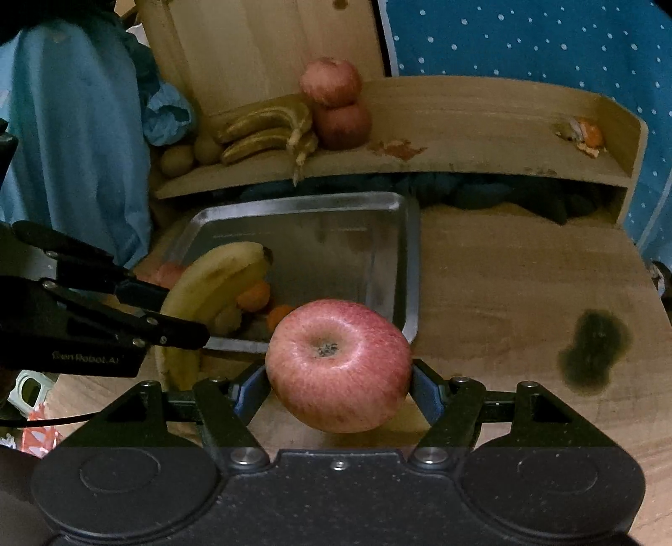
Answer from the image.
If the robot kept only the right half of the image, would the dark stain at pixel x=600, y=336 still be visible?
yes
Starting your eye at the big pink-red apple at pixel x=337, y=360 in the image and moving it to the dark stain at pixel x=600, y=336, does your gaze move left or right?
right
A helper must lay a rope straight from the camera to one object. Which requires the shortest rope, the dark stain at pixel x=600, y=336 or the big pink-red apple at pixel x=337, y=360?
the big pink-red apple
